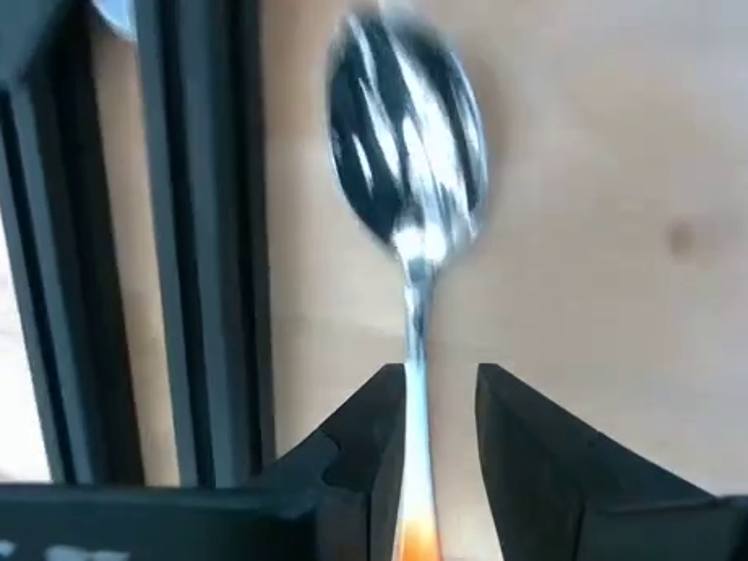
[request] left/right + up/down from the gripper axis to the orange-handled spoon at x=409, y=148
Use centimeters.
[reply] It's 0.6 cm left and 4.7 cm up.
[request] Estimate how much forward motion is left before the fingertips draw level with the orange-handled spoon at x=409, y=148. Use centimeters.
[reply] Roughly 1.8 cm ahead of the tips.
